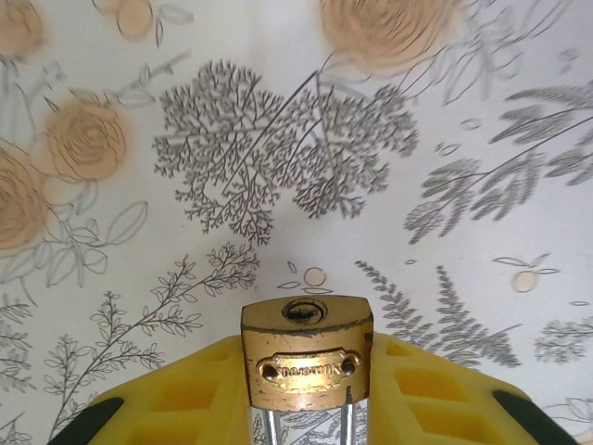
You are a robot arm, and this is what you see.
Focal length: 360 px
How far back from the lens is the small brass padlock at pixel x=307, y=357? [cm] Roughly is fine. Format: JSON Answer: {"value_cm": 8}
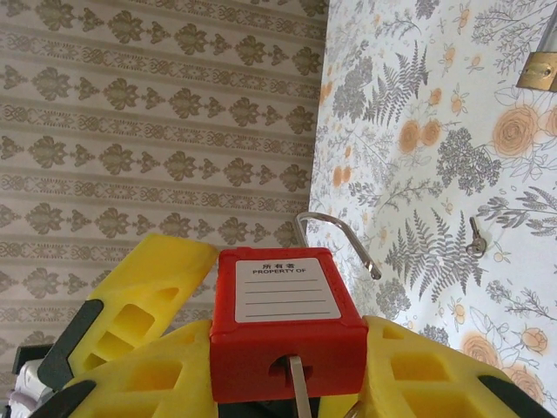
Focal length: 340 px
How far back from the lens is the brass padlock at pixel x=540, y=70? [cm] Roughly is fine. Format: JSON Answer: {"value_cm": 25}
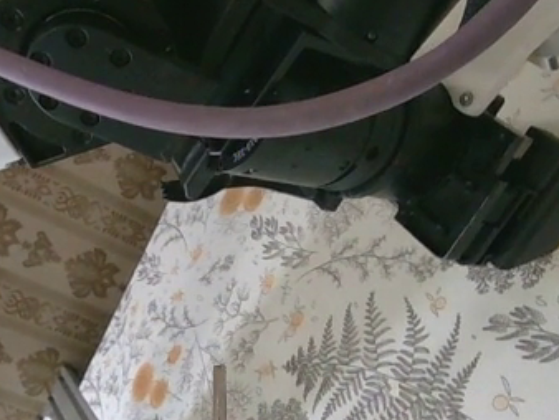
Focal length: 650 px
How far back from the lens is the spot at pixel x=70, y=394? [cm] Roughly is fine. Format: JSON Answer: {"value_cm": 74}
